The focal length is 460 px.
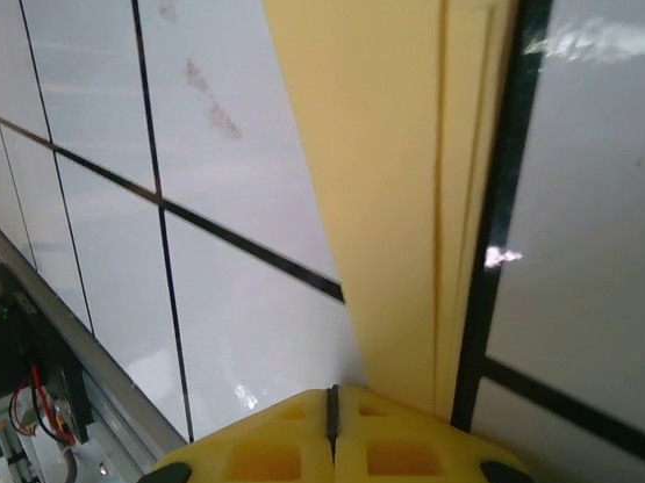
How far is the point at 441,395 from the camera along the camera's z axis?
0.078 m

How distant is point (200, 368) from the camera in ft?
0.484

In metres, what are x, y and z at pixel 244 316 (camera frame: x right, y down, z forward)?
(-0.020, 0.019, 0.117)

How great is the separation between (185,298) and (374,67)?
9.8cm

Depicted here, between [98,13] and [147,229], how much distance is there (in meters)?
0.064

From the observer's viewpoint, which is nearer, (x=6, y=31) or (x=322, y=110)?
(x=322, y=110)

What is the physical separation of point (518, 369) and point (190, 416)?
137 mm

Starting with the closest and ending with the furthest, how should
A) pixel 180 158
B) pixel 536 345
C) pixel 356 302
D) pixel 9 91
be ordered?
1. pixel 536 345
2. pixel 356 302
3. pixel 180 158
4. pixel 9 91

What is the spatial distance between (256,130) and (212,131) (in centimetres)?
1.7

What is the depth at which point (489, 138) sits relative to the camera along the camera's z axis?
6.0 centimetres

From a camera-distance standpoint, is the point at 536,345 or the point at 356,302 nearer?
the point at 536,345

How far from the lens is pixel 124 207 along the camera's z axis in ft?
0.512

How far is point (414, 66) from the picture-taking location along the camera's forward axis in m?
0.064

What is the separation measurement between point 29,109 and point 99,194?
0.076 metres

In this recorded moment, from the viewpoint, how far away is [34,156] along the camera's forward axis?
8.90 inches

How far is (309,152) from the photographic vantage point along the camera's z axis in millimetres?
83

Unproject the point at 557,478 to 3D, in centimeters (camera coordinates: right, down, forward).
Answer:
(3.4, 3.4, 6.5)

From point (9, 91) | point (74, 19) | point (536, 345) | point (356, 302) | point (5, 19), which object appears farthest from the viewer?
point (9, 91)

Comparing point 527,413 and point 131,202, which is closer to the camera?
point 527,413

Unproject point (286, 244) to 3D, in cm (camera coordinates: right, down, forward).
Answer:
(-0.7, 0.1, 9.6)

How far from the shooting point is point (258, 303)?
0.110m

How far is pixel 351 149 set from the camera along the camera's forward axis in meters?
0.077
